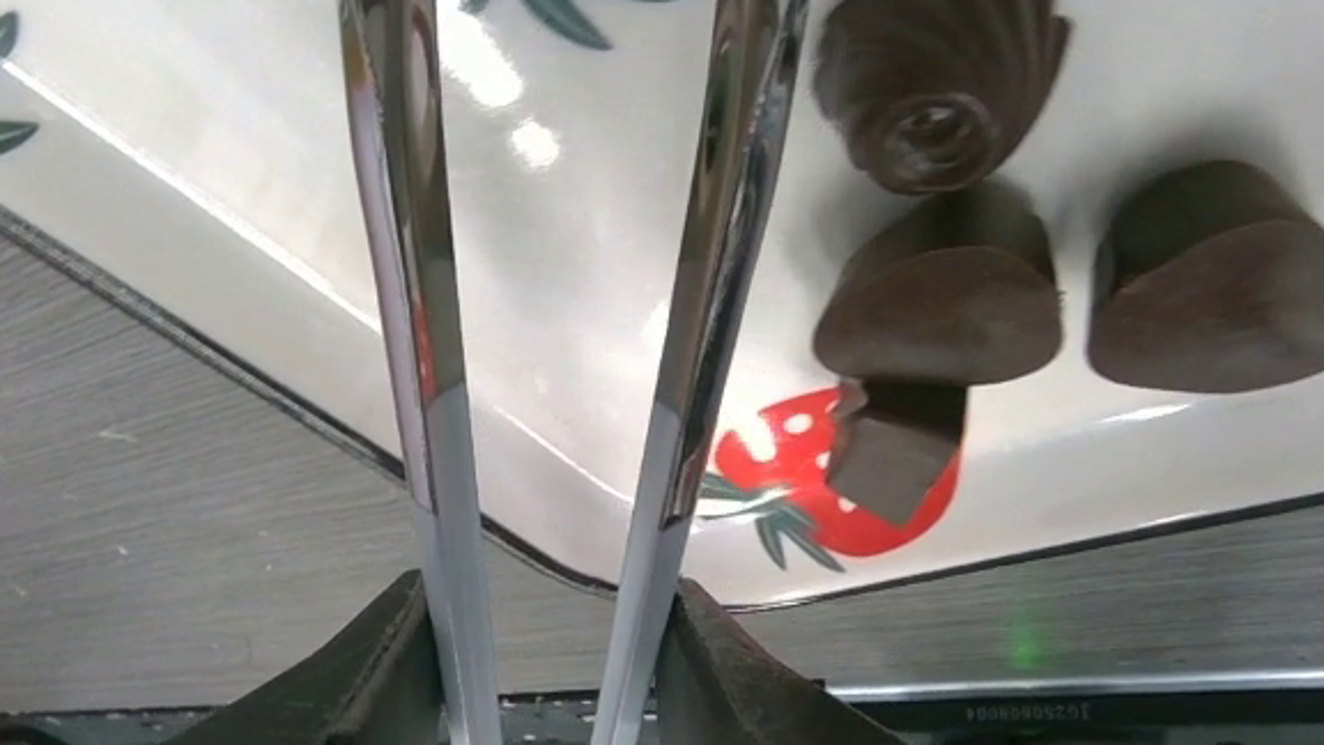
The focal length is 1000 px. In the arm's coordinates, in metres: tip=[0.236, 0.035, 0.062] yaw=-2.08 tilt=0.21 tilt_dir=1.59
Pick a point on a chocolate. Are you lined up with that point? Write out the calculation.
Chocolate: pixel (1230, 313)
Spot straight below the gripper: (598, 329)
Gap right in the picture ≈ 0.083 m
Gap up in the picture ≈ 0.040 m
Picture right, in the arm's axes = (cos(yaw), sin(yaw)) = (cos(-2.08), sin(-2.08)) = (-0.487, -0.873)
Picture up, in the arm's axes = (-sin(yaw), cos(yaw)) = (0.873, -0.487)
Move = gap right * picture right + gap up * picture up = 0.083 * (-0.487, -0.873) + 0.040 * (0.873, -0.487) = (-0.006, -0.092) m
New position = tip + move = (0.236, 0.035) + (-0.006, -0.092) = (0.230, -0.057) m
Distance to move = sqrt((-0.006)^2 + (-0.092)^2) = 0.092 m
Lined up (within 0.02 m)? 0.092 >= 0.02, so no
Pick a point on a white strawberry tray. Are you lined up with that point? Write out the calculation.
White strawberry tray: pixel (1263, 12)
Spot straight below the gripper: (598, 329)
Gap right in the picture ≈ 0.074 m
Gap up in the picture ≈ 0.070 m
Picture right, in the arm's axes = (cos(yaw), sin(yaw)) = (cos(-2.08), sin(-2.08)) = (-0.487, -0.873)
Picture up, in the arm's axes = (-sin(yaw), cos(yaw)) = (0.873, -0.487)
Move = gap right * picture right + gap up * picture up = 0.074 * (-0.487, -0.873) + 0.070 * (0.873, -0.487) = (0.025, -0.099) m
New position = tip + move = (0.236, 0.035) + (0.025, -0.099) = (0.261, -0.064) m
Distance to move = sqrt(0.025^2 + (-0.099)^2) = 0.102 m
Lined up (within 0.02 m)? 0.102 >= 0.02, so no
